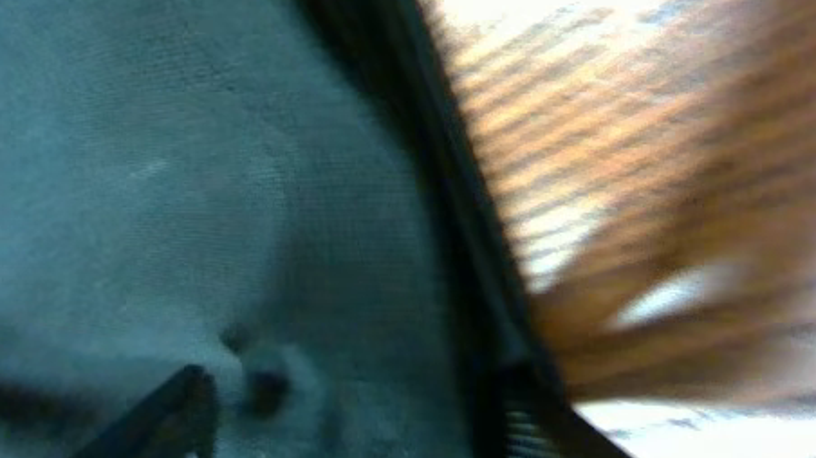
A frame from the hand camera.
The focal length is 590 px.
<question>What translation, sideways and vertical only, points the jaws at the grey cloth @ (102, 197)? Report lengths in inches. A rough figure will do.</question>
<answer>2 inches to the left, 1 inch up</answer>
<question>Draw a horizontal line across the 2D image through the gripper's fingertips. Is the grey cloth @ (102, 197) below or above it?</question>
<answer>above</answer>
